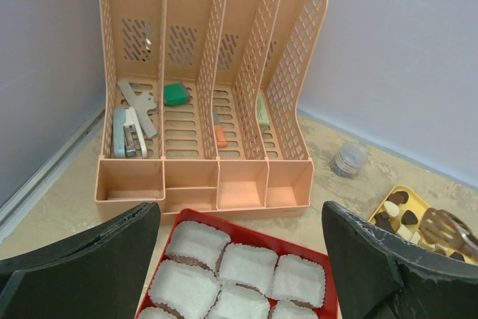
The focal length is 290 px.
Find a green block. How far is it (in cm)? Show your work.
Pixel: (175, 93)
Edges: (174, 83), (178, 105)
Apparent span = √((178 − 174)² + (105 − 83)²) = 22 px
True span ≈ 4.7 cm
Depth = focal length × true span / apparent span = 290 × 4.7 / 22 = 62.0 cm
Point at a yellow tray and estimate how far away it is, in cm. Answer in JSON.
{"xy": [416, 205], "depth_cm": 62.5}
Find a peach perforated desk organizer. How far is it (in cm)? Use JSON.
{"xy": [257, 46], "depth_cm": 50.9}
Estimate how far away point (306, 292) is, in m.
0.433
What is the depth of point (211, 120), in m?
0.487
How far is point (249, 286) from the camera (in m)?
0.415
